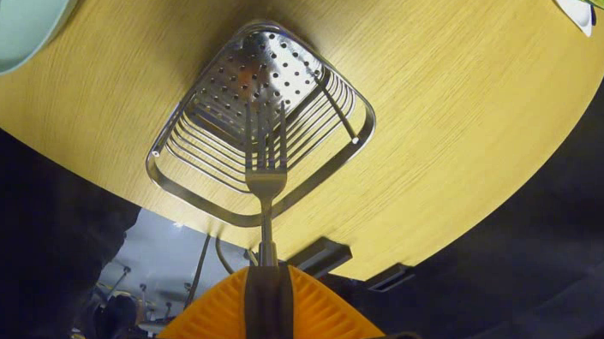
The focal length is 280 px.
(1) What's the distance to point [68, 97] from the camera position, in meters? Answer in JSON.
Solution: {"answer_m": 0.171}
(2) How far off is point [384, 17] from whoever took this picture, in meters? Answer in JSON.
Solution: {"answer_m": 0.174}
(3) For this photo, is point [458, 231] or point [254, 44] closer to the camera? Answer in JSON.
Solution: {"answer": "point [254, 44]"}
(4) Could you tell me how far apart point [458, 231] and point [457, 52] really are, in meters? Answer in JSON.
Solution: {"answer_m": 0.303}
(5) Estimate depth: point [67, 41]. Give it in meters. Answer in JSON.
Solution: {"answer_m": 0.142}
(6) Point [254, 44] to point [84, 33], how far, in meters? Answer in JSON.
Solution: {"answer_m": 0.140}
(7) Does point [84, 33] or point [457, 52] sit farther from the camera? Answer in JSON.
Solution: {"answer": "point [457, 52]"}
